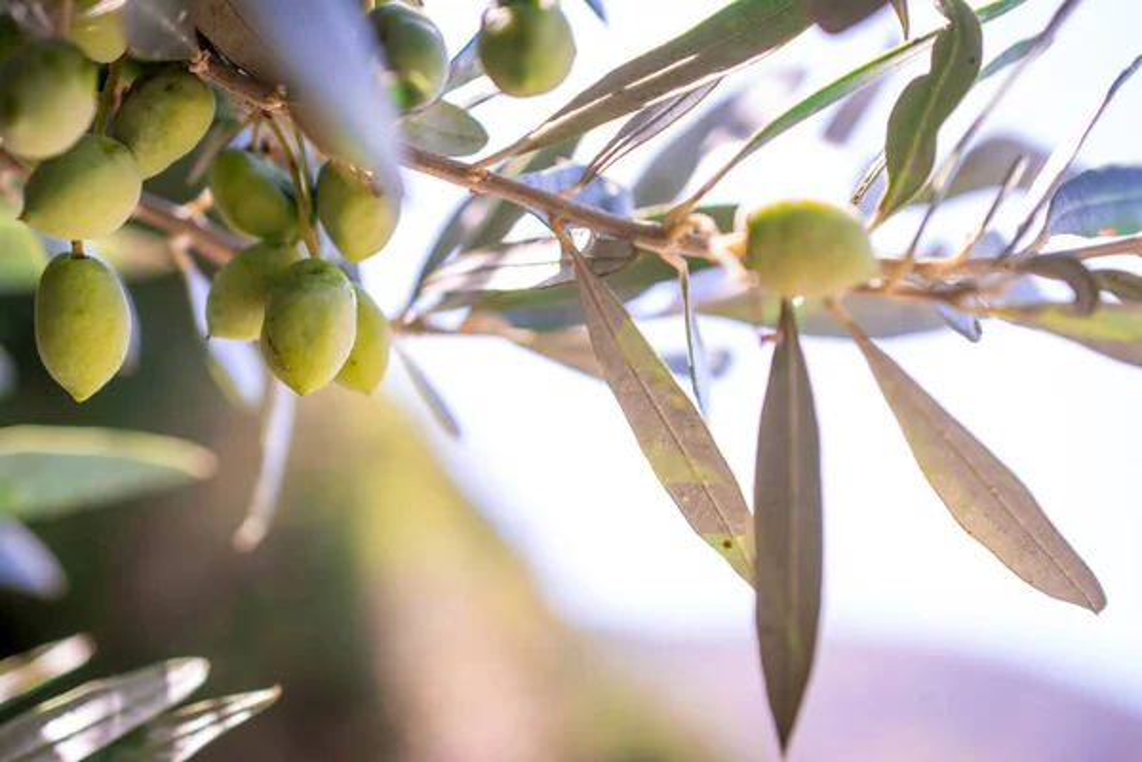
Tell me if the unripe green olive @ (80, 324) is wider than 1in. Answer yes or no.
No

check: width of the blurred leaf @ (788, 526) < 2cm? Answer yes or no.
Yes

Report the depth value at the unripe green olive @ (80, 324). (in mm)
Its depth is about 248mm.

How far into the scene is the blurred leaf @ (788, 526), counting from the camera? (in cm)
It's about 24.0cm away.

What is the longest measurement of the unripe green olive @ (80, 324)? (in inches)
Somewhere around 0.8in.

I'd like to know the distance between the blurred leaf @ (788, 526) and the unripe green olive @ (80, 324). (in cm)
Approximately 10.7cm.

